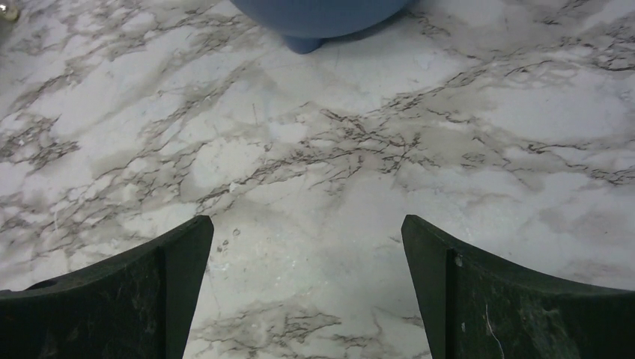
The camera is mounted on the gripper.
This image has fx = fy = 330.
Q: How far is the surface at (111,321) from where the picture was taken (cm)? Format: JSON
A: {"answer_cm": 7.8}
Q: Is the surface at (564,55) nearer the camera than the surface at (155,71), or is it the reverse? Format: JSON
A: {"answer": "surface at (564,55)"}
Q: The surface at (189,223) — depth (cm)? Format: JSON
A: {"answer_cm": 13.1}
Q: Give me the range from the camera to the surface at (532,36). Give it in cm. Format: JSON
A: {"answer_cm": 22.5}
